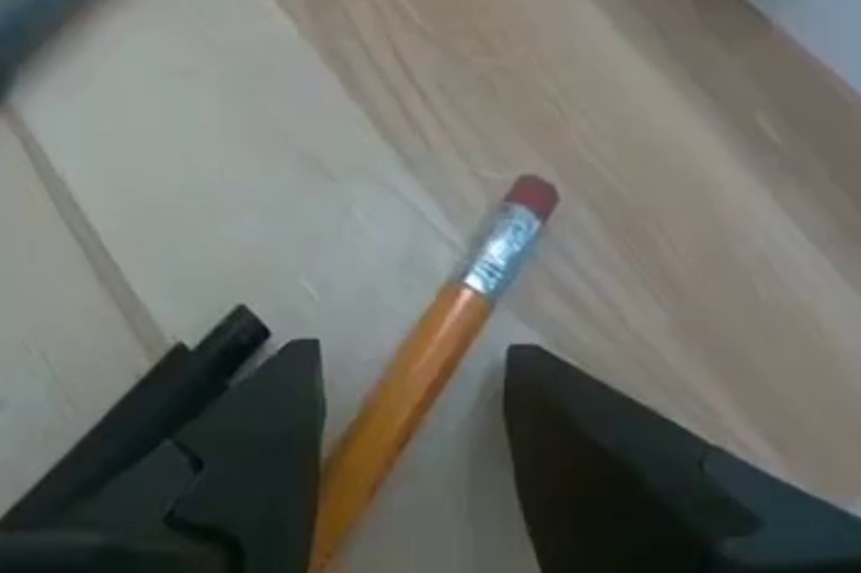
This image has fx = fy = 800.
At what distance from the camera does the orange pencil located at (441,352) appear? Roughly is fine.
4 inches
